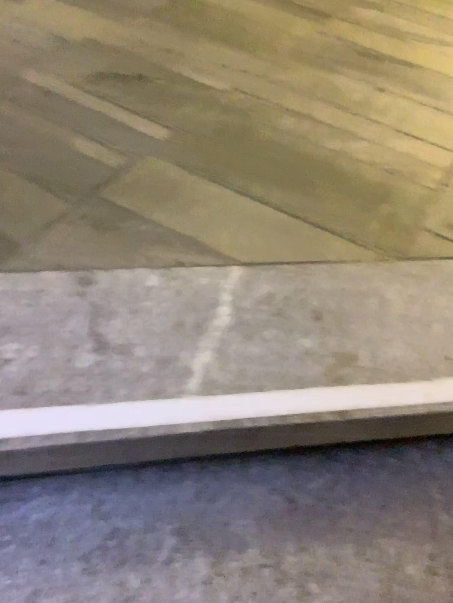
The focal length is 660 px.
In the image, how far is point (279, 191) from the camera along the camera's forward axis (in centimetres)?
146

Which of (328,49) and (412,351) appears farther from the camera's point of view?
(328,49)

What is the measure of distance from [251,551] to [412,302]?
0.55 meters

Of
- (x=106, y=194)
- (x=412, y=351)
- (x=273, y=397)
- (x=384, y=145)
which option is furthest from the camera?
(x=384, y=145)

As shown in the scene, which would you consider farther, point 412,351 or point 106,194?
point 106,194

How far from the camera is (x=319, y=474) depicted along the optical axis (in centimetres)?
115

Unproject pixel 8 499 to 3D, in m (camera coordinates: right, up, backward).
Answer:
(-0.34, -0.31, -1.03)

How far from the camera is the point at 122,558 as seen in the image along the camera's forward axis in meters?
0.99

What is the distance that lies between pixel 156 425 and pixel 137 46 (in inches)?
51.4

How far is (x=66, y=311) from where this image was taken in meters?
1.12

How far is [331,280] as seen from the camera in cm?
128

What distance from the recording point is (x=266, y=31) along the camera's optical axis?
2.11 metres

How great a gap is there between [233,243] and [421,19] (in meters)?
1.63

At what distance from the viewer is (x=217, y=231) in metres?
1.33

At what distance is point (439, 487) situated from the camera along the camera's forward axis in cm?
116

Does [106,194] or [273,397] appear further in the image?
[106,194]

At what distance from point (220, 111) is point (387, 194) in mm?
488

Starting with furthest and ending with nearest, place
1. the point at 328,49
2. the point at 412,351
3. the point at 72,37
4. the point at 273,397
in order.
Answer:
1. the point at 328,49
2. the point at 72,37
3. the point at 412,351
4. the point at 273,397

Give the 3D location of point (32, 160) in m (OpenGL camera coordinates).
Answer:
(-0.42, 0.31, -1.41)

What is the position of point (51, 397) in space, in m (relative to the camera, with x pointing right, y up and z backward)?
(-0.26, -0.14, -0.99)

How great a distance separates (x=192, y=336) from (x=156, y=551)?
1.12ft

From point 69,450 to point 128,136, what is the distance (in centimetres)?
83

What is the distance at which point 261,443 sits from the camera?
3.56ft
